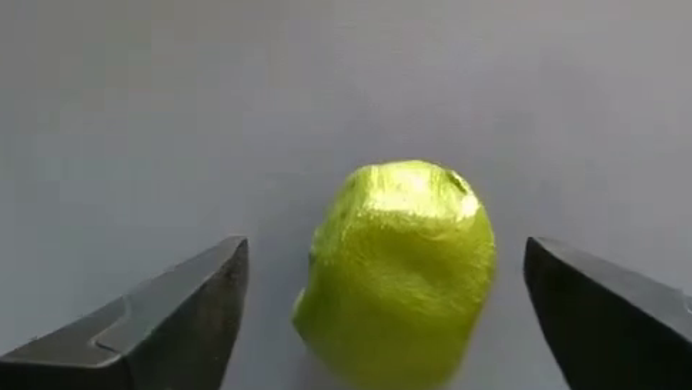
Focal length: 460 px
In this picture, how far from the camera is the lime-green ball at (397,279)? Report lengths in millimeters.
98 mm
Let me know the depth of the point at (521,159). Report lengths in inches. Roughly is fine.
6 in
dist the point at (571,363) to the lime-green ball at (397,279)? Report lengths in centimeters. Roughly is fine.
4 cm
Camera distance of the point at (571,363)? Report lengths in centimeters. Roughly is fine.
9 cm
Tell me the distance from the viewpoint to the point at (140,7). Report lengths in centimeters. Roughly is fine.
15 cm
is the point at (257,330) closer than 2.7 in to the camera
No
